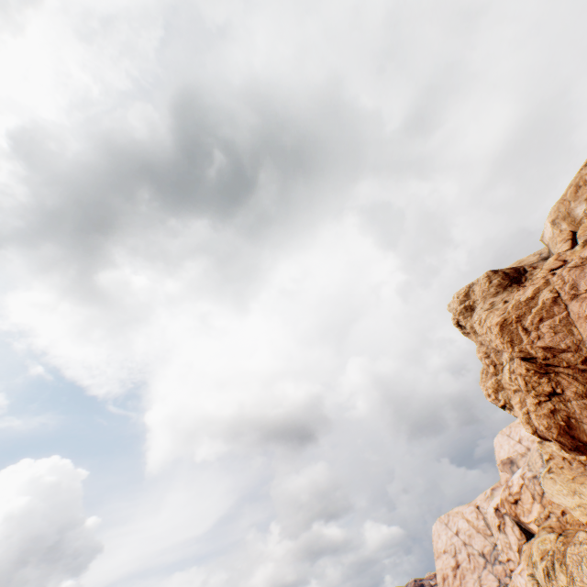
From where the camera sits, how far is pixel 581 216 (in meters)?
27.8

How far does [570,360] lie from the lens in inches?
784

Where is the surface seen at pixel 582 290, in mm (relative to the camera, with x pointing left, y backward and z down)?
(-19765, -20047, -219)

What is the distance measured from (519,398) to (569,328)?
25.5 feet

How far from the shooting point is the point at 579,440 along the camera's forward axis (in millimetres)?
20750

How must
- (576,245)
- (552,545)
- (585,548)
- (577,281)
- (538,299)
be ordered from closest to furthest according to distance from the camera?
(577,281), (538,299), (576,245), (585,548), (552,545)

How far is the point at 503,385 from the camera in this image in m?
26.9

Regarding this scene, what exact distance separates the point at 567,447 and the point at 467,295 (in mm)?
19386

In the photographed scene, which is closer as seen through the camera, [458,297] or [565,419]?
[565,419]

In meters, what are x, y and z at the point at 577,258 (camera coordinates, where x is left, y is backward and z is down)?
(-20.40, -21.09, -2.54)

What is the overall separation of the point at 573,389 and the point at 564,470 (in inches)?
2385

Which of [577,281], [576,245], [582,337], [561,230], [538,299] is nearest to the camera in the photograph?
[582,337]

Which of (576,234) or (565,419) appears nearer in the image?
(565,419)

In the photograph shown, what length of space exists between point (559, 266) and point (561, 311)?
7.19 meters

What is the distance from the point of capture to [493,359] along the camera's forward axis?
1098 inches

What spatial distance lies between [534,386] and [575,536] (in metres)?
65.9

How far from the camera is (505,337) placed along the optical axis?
2336cm

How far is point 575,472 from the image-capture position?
57688 mm

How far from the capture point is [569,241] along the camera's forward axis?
1082 inches

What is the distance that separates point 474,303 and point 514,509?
79.5 meters

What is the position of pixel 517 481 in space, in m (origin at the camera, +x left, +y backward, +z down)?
(-60.93, -79.75, 51.21)

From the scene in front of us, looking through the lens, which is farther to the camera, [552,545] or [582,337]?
[552,545]

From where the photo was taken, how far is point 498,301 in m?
33.1
